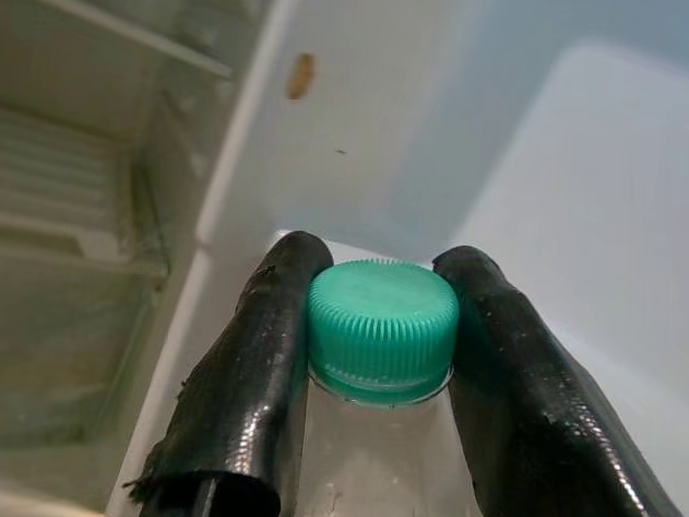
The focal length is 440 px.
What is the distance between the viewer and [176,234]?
341mm

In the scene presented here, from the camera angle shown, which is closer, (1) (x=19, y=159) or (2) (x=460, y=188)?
(2) (x=460, y=188)

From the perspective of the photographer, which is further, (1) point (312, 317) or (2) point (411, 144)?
(2) point (411, 144)

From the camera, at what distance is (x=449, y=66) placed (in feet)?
0.459

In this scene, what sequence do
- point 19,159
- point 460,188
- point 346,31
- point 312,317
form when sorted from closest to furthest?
point 312,317 → point 346,31 → point 460,188 → point 19,159

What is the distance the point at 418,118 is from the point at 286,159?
4.9cm

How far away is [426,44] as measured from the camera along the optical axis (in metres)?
0.134

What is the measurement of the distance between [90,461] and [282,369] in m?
0.453

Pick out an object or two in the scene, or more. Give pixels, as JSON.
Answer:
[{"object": "clear bottle", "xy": [377, 454]}]

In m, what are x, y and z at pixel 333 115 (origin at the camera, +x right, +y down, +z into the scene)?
(-0.003, -0.042, 0.126)

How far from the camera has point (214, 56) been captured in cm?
31.6

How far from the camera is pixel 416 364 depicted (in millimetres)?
73

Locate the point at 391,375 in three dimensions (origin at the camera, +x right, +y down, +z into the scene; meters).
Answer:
(0.008, 0.019, 0.073)

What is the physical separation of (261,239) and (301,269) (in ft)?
0.139

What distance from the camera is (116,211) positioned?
34.6cm

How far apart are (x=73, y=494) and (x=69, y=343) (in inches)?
5.29

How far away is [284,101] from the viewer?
0.116m

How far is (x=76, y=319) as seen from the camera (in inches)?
14.07
